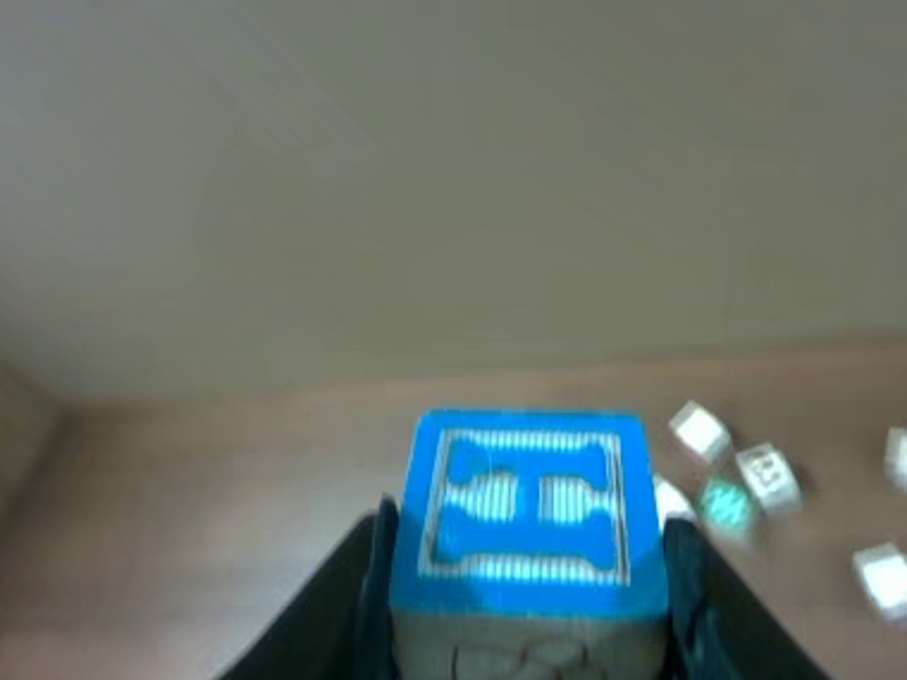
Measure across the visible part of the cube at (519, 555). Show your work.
Real span ≈ 2.9 cm
Edge pixels: (395, 555), (662, 555)
Span in pixels = 662 − 395 = 267 px
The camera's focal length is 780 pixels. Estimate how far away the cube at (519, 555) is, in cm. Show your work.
Depth = focal length × real span / span in pixels = 780 × 2.9 / 267 = 8.5 cm
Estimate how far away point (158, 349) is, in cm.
86.4
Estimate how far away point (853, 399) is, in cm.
65.7
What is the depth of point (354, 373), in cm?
85.1
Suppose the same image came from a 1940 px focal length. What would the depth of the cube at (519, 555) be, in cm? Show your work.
Depth = focal length × real span / span in pixels = 1940 × 2.9 / 267 = 21.1 cm
